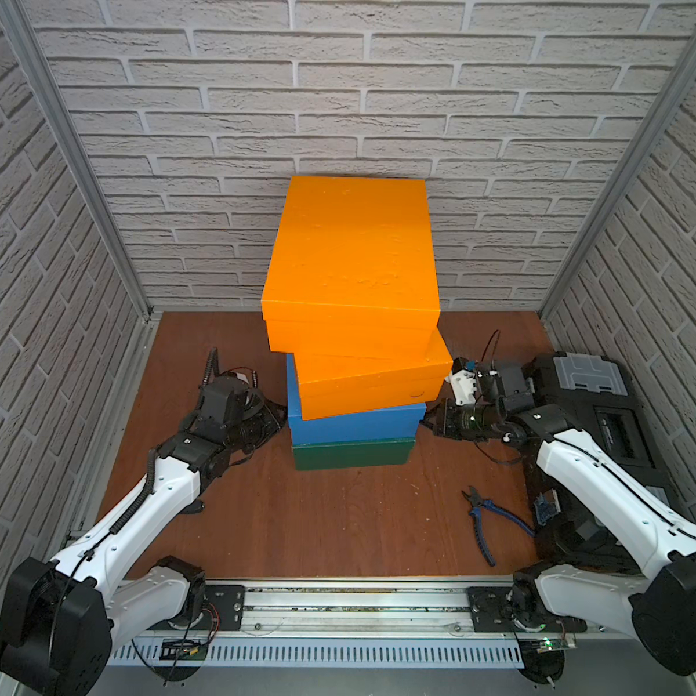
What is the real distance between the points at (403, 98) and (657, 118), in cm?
49.9
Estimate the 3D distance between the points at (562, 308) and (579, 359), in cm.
36.3
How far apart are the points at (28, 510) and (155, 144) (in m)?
0.776
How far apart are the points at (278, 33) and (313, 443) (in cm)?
75.3
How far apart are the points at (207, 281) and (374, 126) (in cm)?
60.3
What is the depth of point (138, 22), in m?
0.734
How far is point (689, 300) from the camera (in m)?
0.775
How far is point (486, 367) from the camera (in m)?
0.649
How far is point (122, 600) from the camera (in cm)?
52.5
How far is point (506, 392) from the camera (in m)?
0.629
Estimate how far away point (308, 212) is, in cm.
71.7
